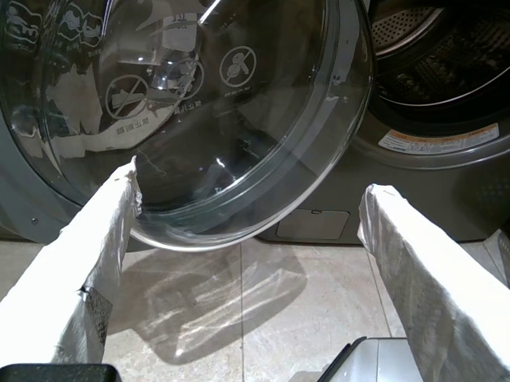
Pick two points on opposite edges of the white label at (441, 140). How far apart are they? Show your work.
Real size ≈ 24.5 cm
Edge pixels: (378, 144), (497, 137)
Apparent size = √((497 - 378)² + (144 - 137)²) = 119 px
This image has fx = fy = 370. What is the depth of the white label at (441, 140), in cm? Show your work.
Depth = focal length · real size / apparent size = 370 · 24.5 / 119 = 76.2 cm
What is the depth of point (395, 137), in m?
0.758
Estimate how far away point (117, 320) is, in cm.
85.8
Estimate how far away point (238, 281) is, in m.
0.929
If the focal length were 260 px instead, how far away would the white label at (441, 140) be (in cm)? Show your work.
Depth = focal length · real size / apparent size = 260 · 24.5 / 119 = 53.5 cm
